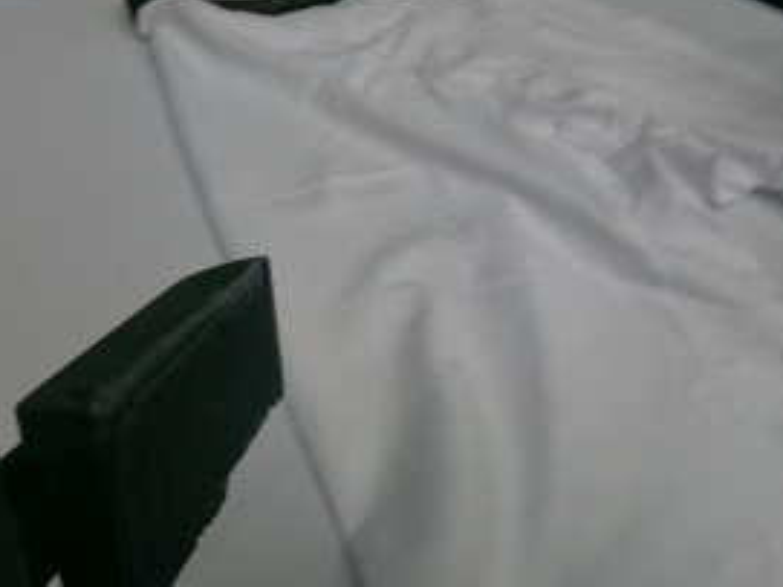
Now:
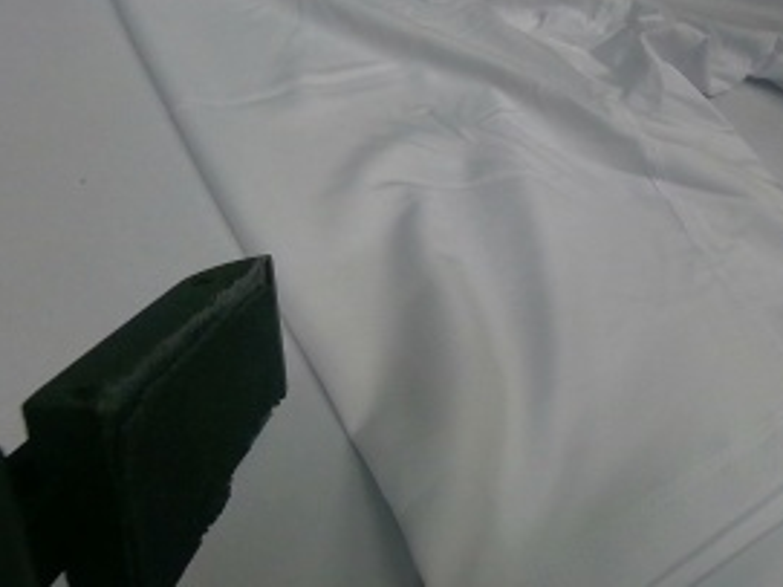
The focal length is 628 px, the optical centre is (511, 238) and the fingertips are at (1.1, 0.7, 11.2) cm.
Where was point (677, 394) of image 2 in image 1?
[672, 511]
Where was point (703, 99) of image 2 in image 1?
[709, 211]
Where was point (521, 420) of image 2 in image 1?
[514, 532]
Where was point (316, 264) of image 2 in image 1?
[327, 363]
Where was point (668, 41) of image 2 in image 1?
[678, 154]
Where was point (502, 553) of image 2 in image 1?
out of view
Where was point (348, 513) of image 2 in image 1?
out of view
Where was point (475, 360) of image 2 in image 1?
[473, 466]
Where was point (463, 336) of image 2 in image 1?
[463, 442]
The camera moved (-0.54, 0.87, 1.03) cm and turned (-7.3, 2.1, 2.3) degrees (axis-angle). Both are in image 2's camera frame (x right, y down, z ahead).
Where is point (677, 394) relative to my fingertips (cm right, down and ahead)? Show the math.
In image 1: (672, 511)
Lens distortion: small
With the camera's turn undone = (672, 511) rotated by (7.3, -2.1, -2.3) degrees = (650, 413)
Shift in x = 650 − 677 = -27 px
Pixels from centre = 650 − 511 = 139 px
Depth = (focal length × move right − pixels from centre × move ahead) ÷ shift = (628 × (-0.54) − 139 × 1.03) ÷ (-27) = (-339.12 − 143.17) ÷ (-27) = -482.29 ÷ (-27) = 17.9 cm
Right of the camera = (x − centre x) × depth ÷ focal length = (677 − 511) × 17.9 ÷ 628 = 4.7 cm
Down from the camera = (y − centre y) × depth ÷ focal length = (394 − 238) × 17.9 ÷ 628 = 4.4 cm
Offset = (right, down, depth) − fingertips = (4.7, 4.4, 17.9) − (1.1, 0.7, 11.2) = (3.6, 3.7, 6.7) cm
Would closing now pinch that exact spot? no
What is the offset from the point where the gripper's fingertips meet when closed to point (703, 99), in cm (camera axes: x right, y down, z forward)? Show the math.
In image 1: (709, 211)
Lens distortion: small
With the camera's turn undone = (709, 211) rotated by (7.3, -2.1, -2.3) degrees = (684, 123)
Shift in y = 123 − 99 = 24 px
Pixels from centre = 123 − 238 = -115 px
Depth = (focal length × move down − pixels from centre × move ahead) ÷ shift = (628 × 0.87 − (-115) × 1.03) ÷ 24 = (546.36 − (-118.45)) ÷ 24 = 664.81 ÷ 24 = 27.7 cm
Right of the camera = (x − centre x) × depth ÷ focal length = (703 − 511) × 27.7 ÷ 628 = 8.5 cm
Down from the camera = (y − centre y) × depth ÷ focal length = (99 − 238) × 27.7 ÷ 628 = -6.1 cm
Offset = (right, down, depth) − fingertips = (8.5, -6.1, 27.7) − (1.1, 0.7, 11.2) = (7.4, -6.8, 16.5) cm
Would closing now pinch that exact spot? no
